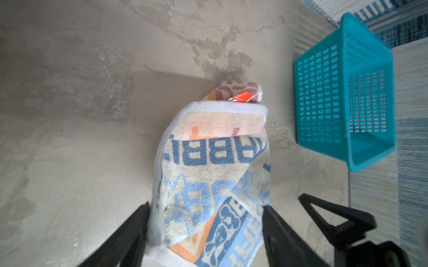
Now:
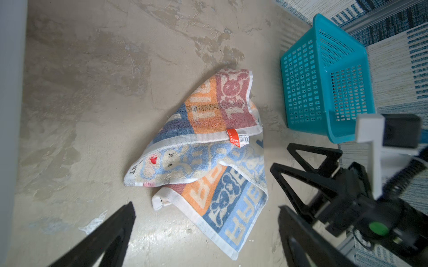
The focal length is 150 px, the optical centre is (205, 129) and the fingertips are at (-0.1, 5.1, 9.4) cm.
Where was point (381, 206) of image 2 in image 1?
out of view
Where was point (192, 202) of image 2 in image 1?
[182, 251]
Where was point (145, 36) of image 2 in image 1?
[127, 40]
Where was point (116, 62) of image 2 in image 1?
[85, 77]
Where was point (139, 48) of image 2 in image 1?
[118, 56]
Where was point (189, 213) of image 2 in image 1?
[177, 265]
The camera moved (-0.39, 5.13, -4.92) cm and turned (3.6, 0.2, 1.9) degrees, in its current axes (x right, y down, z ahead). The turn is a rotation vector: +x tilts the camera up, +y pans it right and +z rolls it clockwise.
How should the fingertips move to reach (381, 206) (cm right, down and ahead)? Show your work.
Match in image 1: out of view, so can't triangulate
Depth ≈ 17.3 cm
Right of the camera ≈ 20.3 cm
Down from the camera ≈ 8.4 cm
From the fingertips = (right, down, depth) - fingertips = (20.3, 8.4, 17.3) - (-0.1, 5.1, 9.4) = (20.4, 3.3, 7.9) cm
Between the fingers? no
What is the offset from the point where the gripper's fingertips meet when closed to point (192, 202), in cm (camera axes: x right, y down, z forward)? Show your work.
Match in image 1: (182, 251)
Lens distortion: small
With the camera's turn undone = (182, 251) rotated by (-3.6, -0.2, -1.9) degrees = (185, 268)
Parallax in y = 268 - 202 = 66 px
Pixels from centre = 268 - 129 = 139 px
Depth = (focal length × move down - pixels from centre × move ahead) / parallax = (150 × 5.13 - 139 × (-4.92)) / 66 = (769.5 - (-683.88)) / 66 = 1453.38 / 66 = 22.0 cm
Right of the camera ≈ -1.9 cm
Down from the camera ≈ 10.1 cm
From the fingertips = (right, down, depth) - fingertips = (-1.9, 10.1, 22.0) - (-0.1, 5.1, 9.4) = (-1.8, 5.0, 12.6) cm
Between the fingers? no
